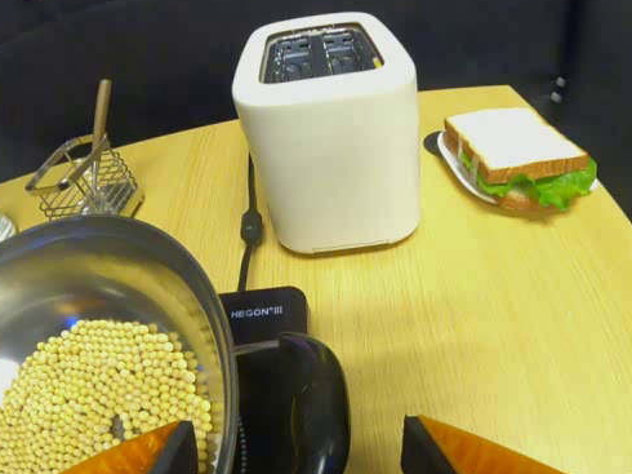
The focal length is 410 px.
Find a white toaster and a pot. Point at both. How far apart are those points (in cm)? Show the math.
White toaster: at (328, 136), depth ≈ 25.0 cm
Pot: at (47, 291), depth ≈ 26.0 cm
Offset across the image ≈ 23.1 cm
Depth offset = 26.0 - 25.0 = 1.0 cm
Straight-line distance = √(offset across the image² + depth offset²) = √(23.1² + 1.0²) = 23.1 cm
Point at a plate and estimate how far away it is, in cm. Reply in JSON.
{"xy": [466, 181], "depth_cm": 35.5}
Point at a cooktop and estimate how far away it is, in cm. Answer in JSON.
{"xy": [266, 310], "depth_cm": 26.2}
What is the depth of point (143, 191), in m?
0.488
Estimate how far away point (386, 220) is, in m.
0.310
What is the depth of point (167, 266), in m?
0.214
